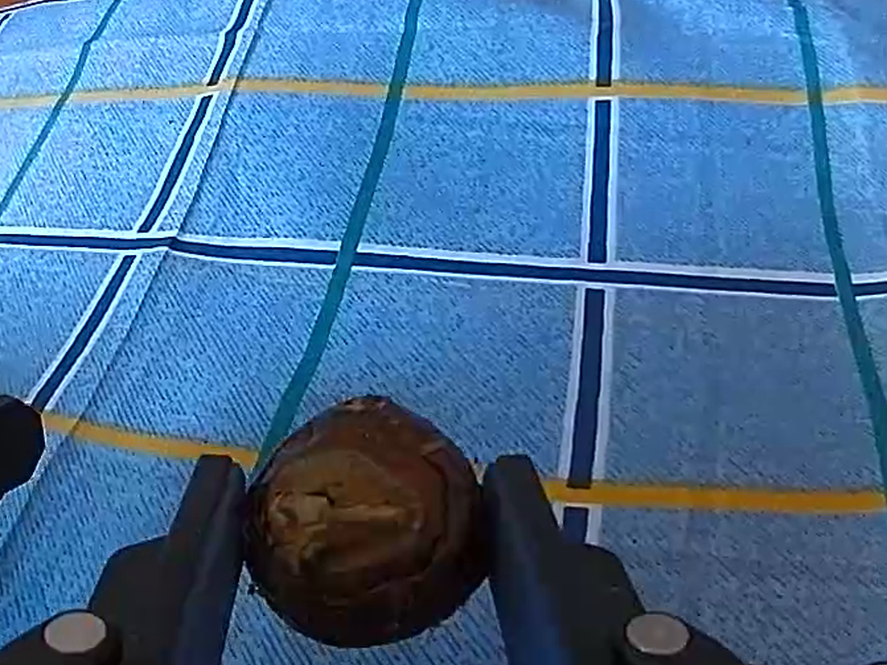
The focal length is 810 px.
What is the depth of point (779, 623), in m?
0.14
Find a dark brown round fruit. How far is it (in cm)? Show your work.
Pixel: (369, 538)
Endpoints: (278, 617), (452, 443)
Apparent size = √((452 − 278)² + (617 − 443)²) = 246 px
Actual size ≈ 3.5 cm
Depth = focal length × actual size ÷ apparent size = 810 × 3.5 ÷ 246 = 11.5 cm
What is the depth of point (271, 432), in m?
0.21
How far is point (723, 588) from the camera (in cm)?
15.0
